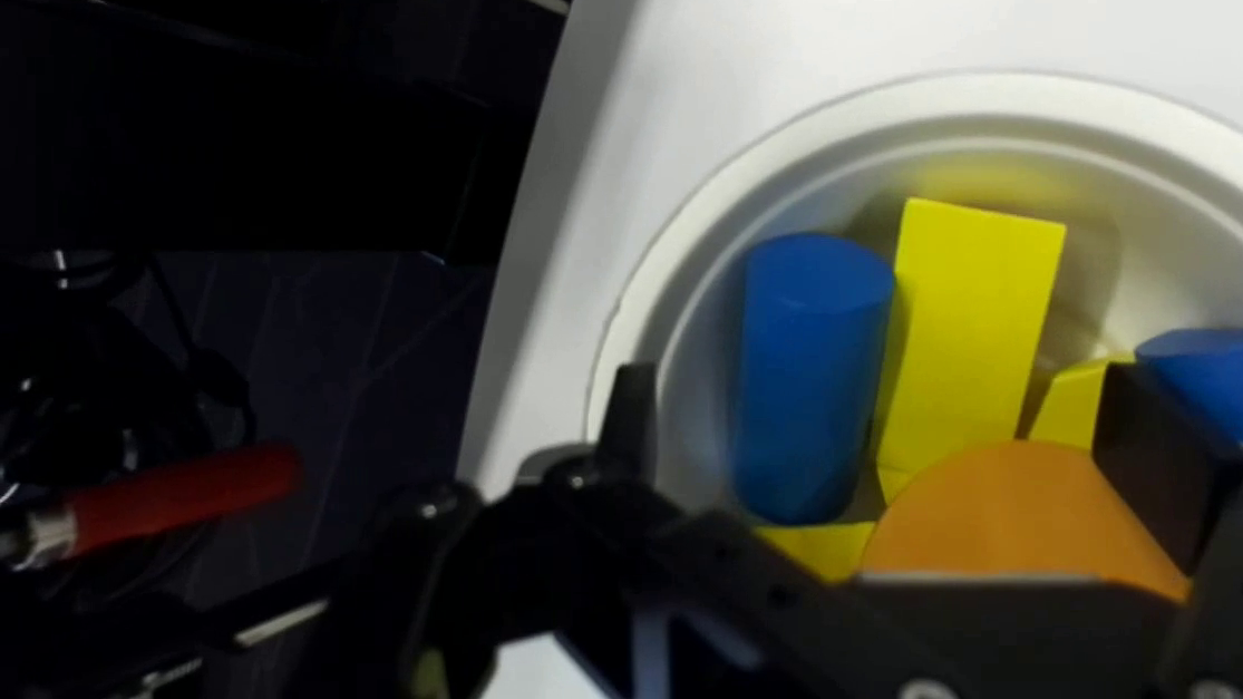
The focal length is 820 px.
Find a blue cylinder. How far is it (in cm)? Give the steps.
Location: (808, 386)
Edges: (794, 524), (823, 234)
Size in pixels = √((823 − 794)² + (524 − 234)²) = 291 px
Actual size ≈ 6.2 cm
Distance = focal length × actual size / size in pixels = 820 × 6.2 / 291 = 17.5 cm
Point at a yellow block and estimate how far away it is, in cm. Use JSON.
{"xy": [971, 330], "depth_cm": 16.6}
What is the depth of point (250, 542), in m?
1.331
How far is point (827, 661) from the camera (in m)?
0.073
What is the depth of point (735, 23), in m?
0.221
